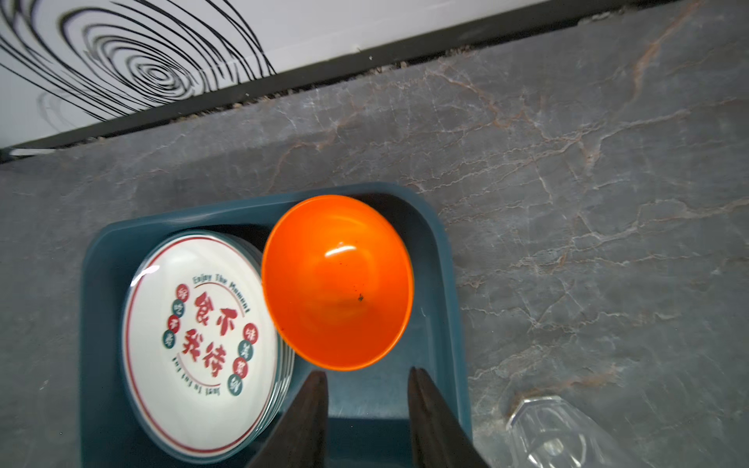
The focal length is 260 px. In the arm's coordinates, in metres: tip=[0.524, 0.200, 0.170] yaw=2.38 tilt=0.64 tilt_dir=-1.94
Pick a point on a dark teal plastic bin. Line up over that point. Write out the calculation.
Dark teal plastic bin: at (368, 436)
Spot straight below the gripper: (395, 331)
Error right in the picture ≈ -0.040 m
Error up in the picture ≈ -0.107 m
Picture right, in the arm's axes = (cos(yaw), sin(yaw)) = (cos(2.38), sin(2.38)) = (-0.724, 0.690)
Picture up, in the arm's axes = (-sin(yaw), cos(yaw)) = (-0.690, -0.724)
Move = error right * picture right + error up * picture up = -0.040 * (-0.724, 0.690) + (-0.107) * (-0.690, -0.724) = (0.103, 0.050) m
New position = tip + move = (0.524, 0.200) + (0.103, 0.050) = (0.627, 0.250) m
Length of the move = sqrt(0.103^2 + 0.050^2) = 0.114 m
Lined up already (within 0.02 m)? 0.114 >= 0.02, so no
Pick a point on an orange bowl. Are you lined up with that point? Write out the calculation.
Orange bowl: at (336, 262)
Spot straight below the gripper: (395, 331)
Error right in the picture ≈ -0.051 m
Error up in the picture ≈ 0.041 m
Picture right, in the arm's axes = (cos(yaw), sin(yaw)) = (cos(2.38), sin(2.38)) = (-0.724, 0.690)
Picture up, in the arm's axes = (-sin(yaw), cos(yaw)) = (-0.690, -0.724)
Move = error right * picture right + error up * picture up = -0.051 * (-0.724, 0.690) + 0.041 * (-0.690, -0.724) = (0.009, -0.065) m
New position = tip + move = (0.524, 0.200) + (0.009, -0.065) = (0.533, 0.135) m
Length of the move = sqrt(0.009^2 + (-0.065)^2) = 0.066 m
Lined up (within 0.02 m)? 0.066 >= 0.02, so no
